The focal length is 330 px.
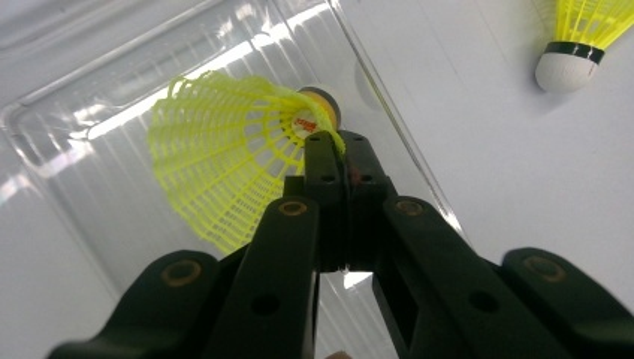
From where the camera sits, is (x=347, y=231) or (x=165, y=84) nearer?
(x=347, y=231)

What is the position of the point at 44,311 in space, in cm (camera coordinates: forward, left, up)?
(17.0, 14.4, -7.0)

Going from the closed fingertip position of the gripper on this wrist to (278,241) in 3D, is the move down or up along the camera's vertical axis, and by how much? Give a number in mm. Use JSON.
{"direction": "down", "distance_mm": 17}

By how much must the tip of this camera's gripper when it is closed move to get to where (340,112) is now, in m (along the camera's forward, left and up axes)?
(0.066, -0.008, 0.031)

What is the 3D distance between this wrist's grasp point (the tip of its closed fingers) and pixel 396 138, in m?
0.09

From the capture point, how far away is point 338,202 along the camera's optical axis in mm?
87

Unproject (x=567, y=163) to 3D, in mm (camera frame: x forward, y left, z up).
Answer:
(194, -151, 10)

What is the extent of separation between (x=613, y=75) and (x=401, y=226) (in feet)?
0.70

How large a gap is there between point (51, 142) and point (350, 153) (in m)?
0.16

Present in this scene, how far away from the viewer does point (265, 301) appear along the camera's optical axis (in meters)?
0.05

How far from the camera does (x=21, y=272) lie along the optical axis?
16.8 centimetres

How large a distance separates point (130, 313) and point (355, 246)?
0.06m

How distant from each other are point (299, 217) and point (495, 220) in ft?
0.53

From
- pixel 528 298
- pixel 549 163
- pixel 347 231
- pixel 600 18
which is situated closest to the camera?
pixel 528 298

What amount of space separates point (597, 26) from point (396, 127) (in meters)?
0.11

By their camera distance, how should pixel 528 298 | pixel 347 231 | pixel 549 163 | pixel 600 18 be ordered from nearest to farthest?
pixel 528 298 → pixel 347 231 → pixel 600 18 → pixel 549 163

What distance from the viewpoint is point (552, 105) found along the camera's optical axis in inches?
7.56

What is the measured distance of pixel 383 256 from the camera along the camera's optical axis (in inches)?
3.26

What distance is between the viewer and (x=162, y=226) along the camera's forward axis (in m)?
0.17

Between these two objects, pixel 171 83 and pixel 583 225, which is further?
pixel 583 225

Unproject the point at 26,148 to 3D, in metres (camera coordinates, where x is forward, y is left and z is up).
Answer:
(0.166, 0.150, 0.016)

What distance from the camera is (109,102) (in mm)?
169

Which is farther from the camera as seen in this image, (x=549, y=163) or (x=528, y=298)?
(x=549, y=163)

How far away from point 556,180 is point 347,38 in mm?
151

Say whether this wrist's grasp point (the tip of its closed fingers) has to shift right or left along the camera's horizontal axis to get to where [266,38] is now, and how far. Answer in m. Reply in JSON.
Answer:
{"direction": "left", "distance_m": 0.032}

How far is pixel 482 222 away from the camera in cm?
19.1

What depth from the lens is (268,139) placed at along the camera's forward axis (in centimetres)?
16.5
